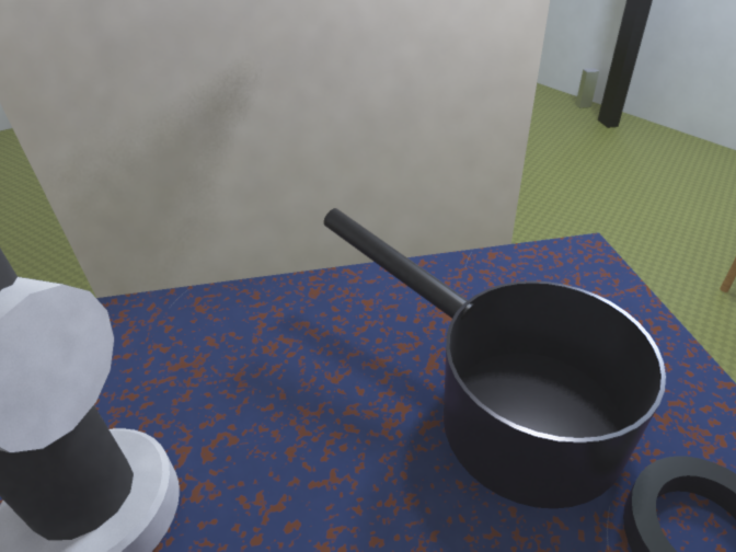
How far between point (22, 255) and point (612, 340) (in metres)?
2.18

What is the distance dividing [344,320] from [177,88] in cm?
44.2

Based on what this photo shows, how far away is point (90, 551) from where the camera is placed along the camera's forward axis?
1.191ft

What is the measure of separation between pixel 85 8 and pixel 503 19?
0.57 m

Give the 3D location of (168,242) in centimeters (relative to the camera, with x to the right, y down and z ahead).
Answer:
(-33.7, -5.7, 91.8)

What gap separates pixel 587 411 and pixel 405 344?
0.621 feet

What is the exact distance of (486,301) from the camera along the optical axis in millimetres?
464

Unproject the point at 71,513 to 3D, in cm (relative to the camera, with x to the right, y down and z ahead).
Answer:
(-19.1, 15.4, 35.6)

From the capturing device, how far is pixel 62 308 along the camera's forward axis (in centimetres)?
29.2

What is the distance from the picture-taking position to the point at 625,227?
2030 millimetres

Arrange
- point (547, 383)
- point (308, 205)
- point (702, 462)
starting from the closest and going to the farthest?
point (702, 462) < point (547, 383) < point (308, 205)

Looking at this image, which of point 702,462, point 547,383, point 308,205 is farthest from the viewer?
point 308,205

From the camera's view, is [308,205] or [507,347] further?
[308,205]

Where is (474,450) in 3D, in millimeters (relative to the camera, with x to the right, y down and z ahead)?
(84, 137, 398)

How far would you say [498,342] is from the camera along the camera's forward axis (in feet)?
1.66

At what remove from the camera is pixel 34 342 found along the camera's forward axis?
27.8 cm

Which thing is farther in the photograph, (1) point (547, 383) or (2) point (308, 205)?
(2) point (308, 205)

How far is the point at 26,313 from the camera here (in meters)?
0.27

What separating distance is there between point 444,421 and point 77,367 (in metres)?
0.29

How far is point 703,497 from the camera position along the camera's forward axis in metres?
0.39

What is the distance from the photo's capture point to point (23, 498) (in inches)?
13.24

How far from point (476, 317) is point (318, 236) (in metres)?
0.54
